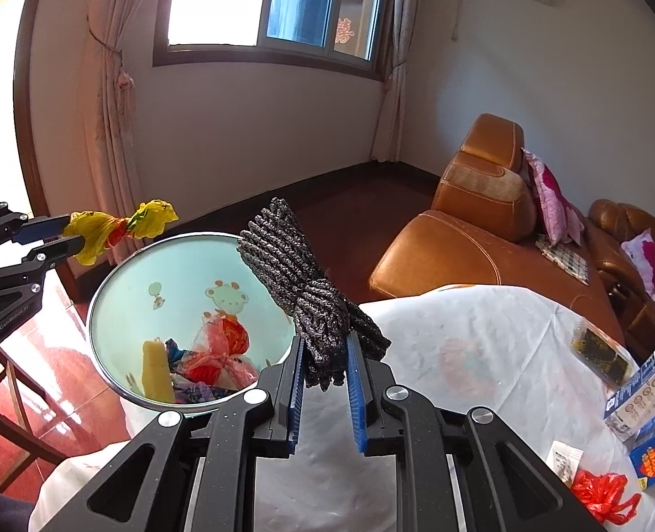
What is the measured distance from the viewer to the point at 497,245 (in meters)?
0.873

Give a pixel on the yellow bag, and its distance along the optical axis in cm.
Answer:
(116,233), 17.7 cm

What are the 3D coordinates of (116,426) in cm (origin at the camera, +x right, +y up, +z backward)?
(-63.1, -47.9, -55.9)

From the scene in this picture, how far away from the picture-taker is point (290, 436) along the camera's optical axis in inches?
2.51

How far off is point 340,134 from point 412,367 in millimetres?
2006

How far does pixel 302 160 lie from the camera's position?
1731mm

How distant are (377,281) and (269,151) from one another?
106.8 centimetres

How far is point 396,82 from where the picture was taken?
1941 millimetres

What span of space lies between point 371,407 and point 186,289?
33.6cm

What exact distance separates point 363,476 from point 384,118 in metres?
2.505

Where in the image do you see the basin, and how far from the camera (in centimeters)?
(143, 265), 27.9 centimeters

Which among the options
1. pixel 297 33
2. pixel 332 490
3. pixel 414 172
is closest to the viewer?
pixel 332 490

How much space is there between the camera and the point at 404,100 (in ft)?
6.861

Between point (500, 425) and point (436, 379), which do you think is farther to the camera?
point (436, 379)

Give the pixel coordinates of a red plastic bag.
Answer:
(602, 495)

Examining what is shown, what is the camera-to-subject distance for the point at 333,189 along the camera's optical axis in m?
2.059

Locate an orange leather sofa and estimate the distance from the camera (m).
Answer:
(463, 237), 0.863 m

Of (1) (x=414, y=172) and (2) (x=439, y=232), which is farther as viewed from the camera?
(1) (x=414, y=172)

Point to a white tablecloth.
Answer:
[463,346]

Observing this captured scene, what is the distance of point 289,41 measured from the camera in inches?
46.60

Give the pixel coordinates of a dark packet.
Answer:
[599, 352]

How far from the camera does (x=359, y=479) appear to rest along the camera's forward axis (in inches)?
5.02

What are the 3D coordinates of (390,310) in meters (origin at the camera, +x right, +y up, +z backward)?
(0.057, -0.040, -0.248)
